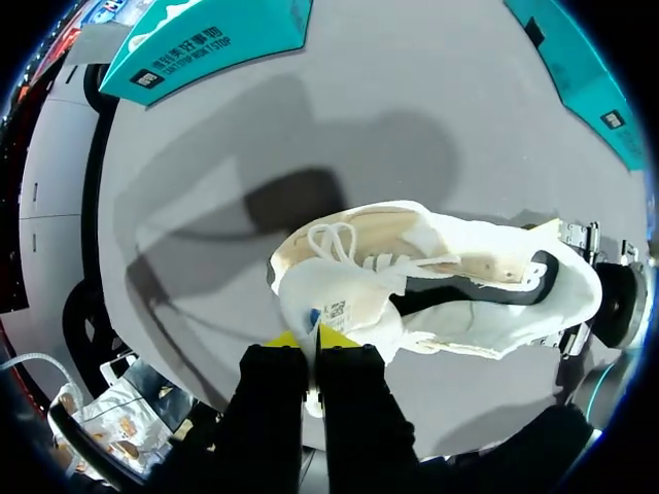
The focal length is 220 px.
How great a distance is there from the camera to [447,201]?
0.183 meters

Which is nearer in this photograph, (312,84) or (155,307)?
(312,84)

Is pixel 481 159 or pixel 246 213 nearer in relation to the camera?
pixel 481 159

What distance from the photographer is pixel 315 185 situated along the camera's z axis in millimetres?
215

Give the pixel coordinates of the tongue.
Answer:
(335, 310)

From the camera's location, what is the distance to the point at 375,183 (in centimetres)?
20.0

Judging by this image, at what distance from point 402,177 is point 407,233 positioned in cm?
5.8

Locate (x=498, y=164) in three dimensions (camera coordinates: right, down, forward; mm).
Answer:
(188, -86, 160)

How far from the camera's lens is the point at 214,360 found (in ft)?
0.937

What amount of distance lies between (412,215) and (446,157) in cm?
7.5

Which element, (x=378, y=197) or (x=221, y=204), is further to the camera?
(x=221, y=204)

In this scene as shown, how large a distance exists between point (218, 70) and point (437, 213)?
36.8 centimetres

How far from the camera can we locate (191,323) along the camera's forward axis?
0.289 m

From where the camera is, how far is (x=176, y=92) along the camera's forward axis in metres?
0.260

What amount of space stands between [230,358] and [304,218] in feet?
0.773

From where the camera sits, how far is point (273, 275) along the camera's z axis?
0.237 meters

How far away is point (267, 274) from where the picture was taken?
0.239m

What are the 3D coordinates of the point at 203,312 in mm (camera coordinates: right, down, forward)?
(-171, 98, 276)

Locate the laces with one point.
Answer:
[332,242]
